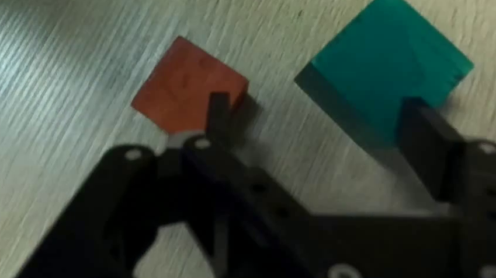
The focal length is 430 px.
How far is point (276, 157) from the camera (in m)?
0.221
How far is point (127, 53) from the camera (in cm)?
23.2
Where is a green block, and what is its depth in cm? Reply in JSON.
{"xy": [385, 64], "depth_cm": 17.9}
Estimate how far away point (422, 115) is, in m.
0.146
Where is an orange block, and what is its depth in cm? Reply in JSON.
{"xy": [179, 81], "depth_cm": 18.9}
